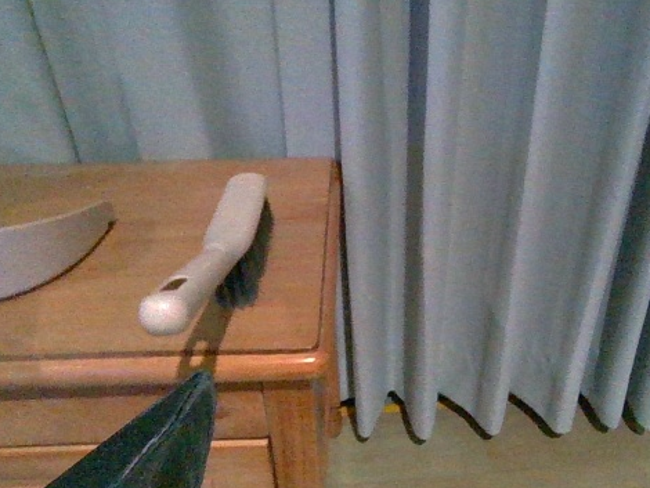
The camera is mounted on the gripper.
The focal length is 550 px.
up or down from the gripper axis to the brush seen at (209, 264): down
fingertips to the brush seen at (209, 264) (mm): 287
